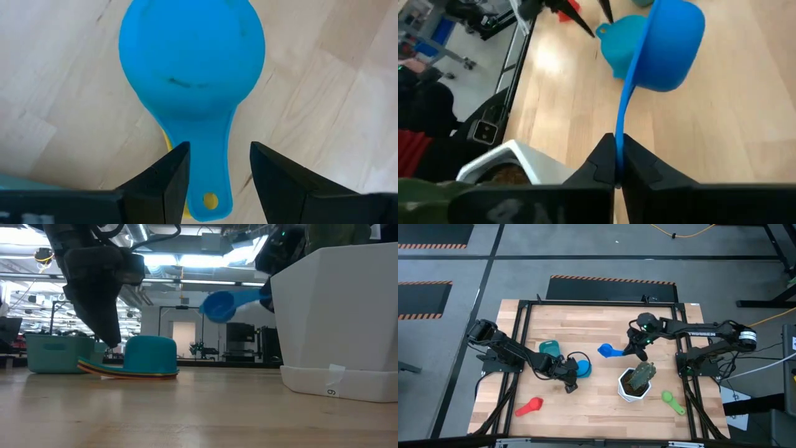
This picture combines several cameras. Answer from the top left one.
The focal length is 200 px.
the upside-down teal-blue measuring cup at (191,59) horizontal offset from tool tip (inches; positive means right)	-0.6
